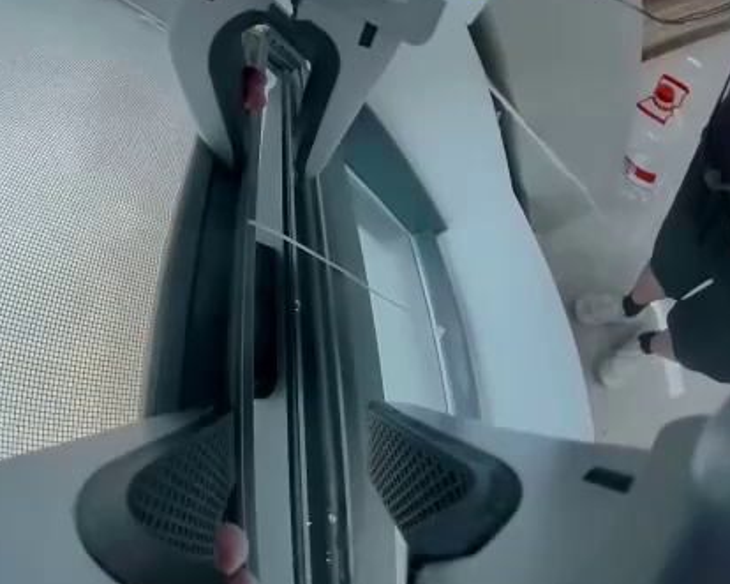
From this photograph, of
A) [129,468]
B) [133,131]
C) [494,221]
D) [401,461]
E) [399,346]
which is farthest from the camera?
[494,221]

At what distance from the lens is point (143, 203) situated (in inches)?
5.70

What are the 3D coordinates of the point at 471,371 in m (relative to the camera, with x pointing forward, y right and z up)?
(0.759, 0.310, -0.224)

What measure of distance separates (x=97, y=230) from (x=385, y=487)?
205 mm

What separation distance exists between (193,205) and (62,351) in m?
0.108

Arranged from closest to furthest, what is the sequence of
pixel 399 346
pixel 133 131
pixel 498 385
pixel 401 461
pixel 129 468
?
pixel 129 468
pixel 401 461
pixel 133 131
pixel 399 346
pixel 498 385

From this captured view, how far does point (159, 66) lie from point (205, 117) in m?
0.231

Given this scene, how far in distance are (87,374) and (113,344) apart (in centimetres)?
2.3

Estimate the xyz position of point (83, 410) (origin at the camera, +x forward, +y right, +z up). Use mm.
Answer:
(83, -140, -66)

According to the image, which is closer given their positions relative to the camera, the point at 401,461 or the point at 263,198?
the point at 401,461

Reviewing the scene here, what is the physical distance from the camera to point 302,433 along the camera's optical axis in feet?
0.483

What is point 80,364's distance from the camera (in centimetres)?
8.8

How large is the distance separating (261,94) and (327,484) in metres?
0.241

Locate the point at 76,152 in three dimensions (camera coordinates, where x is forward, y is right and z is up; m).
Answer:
(0.100, -0.191, 0.098)

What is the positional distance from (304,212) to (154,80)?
0.732ft

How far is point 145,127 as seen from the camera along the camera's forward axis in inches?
6.12

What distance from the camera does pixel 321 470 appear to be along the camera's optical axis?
142 millimetres

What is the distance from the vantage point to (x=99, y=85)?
116mm

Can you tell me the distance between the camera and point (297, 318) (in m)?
0.175

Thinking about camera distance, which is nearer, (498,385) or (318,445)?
(318,445)

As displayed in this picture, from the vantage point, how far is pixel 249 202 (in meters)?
0.119

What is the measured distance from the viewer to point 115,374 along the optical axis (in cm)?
10.4

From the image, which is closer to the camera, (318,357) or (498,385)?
(318,357)
